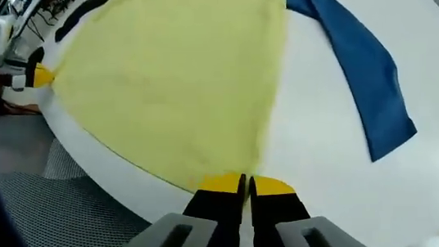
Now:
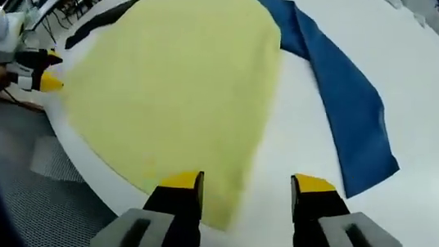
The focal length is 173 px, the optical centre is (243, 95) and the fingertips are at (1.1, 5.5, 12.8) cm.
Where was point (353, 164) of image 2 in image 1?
[375, 126]
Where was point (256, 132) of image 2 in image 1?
[269, 94]
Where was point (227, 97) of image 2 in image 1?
[236, 62]
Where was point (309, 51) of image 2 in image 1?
[317, 10]
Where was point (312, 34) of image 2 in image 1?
out of view
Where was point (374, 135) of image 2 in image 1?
[390, 96]
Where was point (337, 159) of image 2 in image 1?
[359, 121]
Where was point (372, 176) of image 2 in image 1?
[393, 139]
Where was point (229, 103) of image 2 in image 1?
[239, 68]
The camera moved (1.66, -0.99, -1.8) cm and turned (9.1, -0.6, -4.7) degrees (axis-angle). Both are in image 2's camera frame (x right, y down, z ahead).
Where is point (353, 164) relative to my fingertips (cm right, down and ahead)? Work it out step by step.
Match in image 1: (375, 126)
Lens distortion: too large to triangulate
Depth by eye ≈ 15.4 cm
Right of the camera ≈ 12.3 cm
Down from the camera ≈ 7.7 cm
Offset = (right, down, depth) - fingertips = (12.3, 7.7, 15.4) - (1.1, 5.5, 12.8) = (11.2, 2.2, 2.6) cm
Between the fingers? no
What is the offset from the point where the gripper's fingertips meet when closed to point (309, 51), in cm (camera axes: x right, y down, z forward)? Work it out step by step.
Match in image 1: (317, 10)
Lens distortion: too large to triangulate
Depth by eye ≈ 23.6 cm
Right of the camera ≈ 9.6 cm
Down from the camera ≈ -6.6 cm
Offset = (right, down, depth) - fingertips = (9.6, -6.6, 23.6) - (1.1, 5.5, 12.8) = (8.5, -12.1, 10.8) cm
Between the fingers? no
